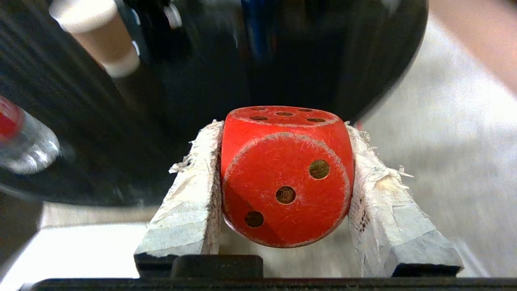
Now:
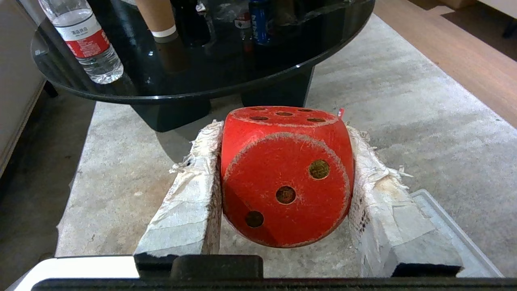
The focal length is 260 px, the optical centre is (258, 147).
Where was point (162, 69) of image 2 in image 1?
[117, 143]
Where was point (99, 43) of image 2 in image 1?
out of view
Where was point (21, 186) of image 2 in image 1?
out of view
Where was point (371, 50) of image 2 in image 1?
hidden
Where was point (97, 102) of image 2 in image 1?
hidden
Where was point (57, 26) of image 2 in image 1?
out of view
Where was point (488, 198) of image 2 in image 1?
out of view
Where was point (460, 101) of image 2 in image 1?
[504, 112]
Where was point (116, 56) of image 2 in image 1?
[39, 132]
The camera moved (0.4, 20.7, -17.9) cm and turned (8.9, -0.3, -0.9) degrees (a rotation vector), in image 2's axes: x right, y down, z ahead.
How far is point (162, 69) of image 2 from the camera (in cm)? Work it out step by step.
Same point in image 1: (117, 143)
Lens distortion: small
With the camera's turn undone = (117, 143) rotated by (-8.9, 0.3, 0.9) degrees = (117, 181)
Shift in y = 181 - 69 = 112 px
Pixels from centre = 181 - 147 = 34 px
Depth = (focal length · move down - pixels from centre · move ahead) / shift = (260 · 20.7 - 34 · (-17.9)) / 112 = (5382 - (-608.6)) / 112 = 5990.6 / 112 = 53.5 cm
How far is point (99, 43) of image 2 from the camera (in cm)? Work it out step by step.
Same point in image 1: out of view, so can't triangulate
Estimated depth ≈ 46.4 cm
